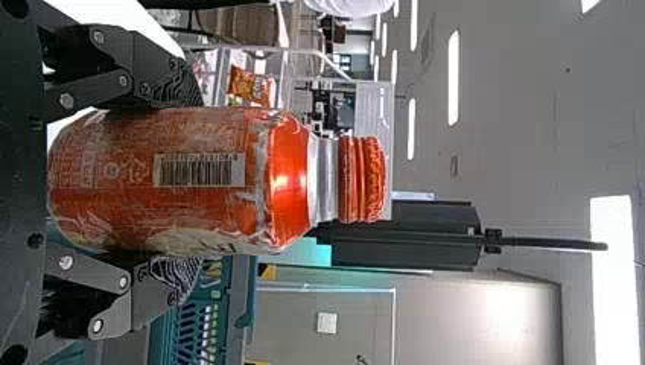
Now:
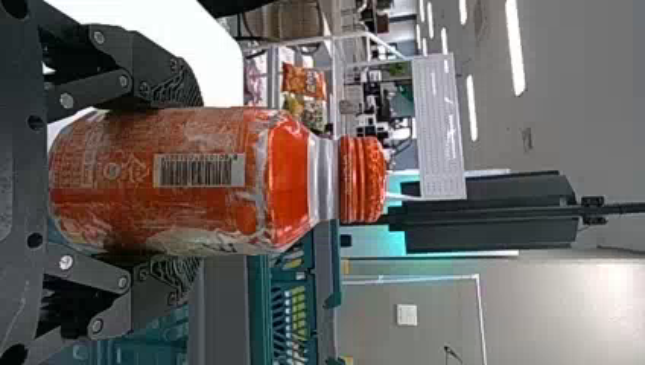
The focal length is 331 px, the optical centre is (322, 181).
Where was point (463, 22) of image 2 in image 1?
[412, 48]
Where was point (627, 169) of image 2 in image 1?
[527, 204]
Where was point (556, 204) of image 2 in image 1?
[465, 232]
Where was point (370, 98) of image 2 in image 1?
[319, 104]
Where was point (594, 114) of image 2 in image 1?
[507, 153]
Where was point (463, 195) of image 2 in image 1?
[388, 216]
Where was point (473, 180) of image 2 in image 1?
[399, 203]
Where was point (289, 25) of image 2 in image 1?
[244, 24]
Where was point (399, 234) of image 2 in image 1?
[326, 247]
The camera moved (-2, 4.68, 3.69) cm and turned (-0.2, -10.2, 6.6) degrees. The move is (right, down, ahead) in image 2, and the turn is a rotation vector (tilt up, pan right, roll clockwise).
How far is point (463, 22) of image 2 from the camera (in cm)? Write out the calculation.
In image 1: (412, 48)
Lens distortion: small
Without the rotation = (412, 48) rotated by (0.2, 10.2, -6.6) degrees = (462, 25)
Parallax in y = 25 - 22 = 3 px, too small to triangulate
Depth by eye ~ 635.4 cm
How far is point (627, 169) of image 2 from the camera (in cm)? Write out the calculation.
In image 1: (527, 204)
Lens distortion: small
Without the rotation = (527, 204) rotated by (0.2, 10.2, -6.6) degrees = (621, 175)
Parallax in x = 621 - 627 = -6 px, too small to triangulate
Depth by eye ~ 226.0 cm
